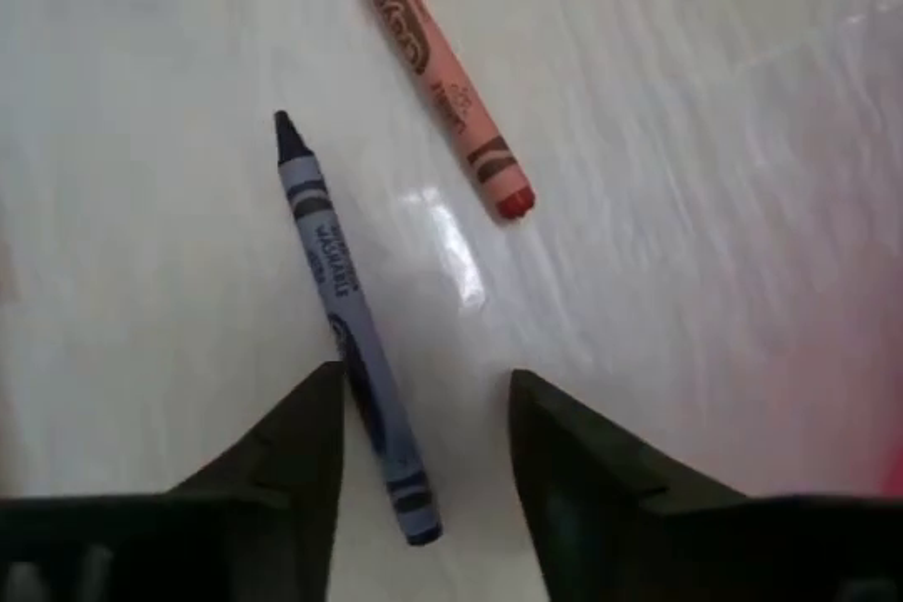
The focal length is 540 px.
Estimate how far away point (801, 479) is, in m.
0.12
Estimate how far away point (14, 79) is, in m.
0.12
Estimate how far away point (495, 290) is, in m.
0.12
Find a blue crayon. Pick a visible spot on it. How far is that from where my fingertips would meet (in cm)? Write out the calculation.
Where the fingertips would meet: pixel (428, 395), depth ≈ 10.9 cm
Blue crayon: pixel (373, 383), depth ≈ 11.5 cm
Forward = object depth − fingertip depth = 11.5 − 10.9 = 0.6 cm
Right of the fingertips ≈ -1.1 cm
Down from the fingertips ≈ -0.1 cm
Straight-line distance = √(forward² + right² + down²) = √(0.6² + (-1.1)² + (-0.1)²) = 1.3 cm
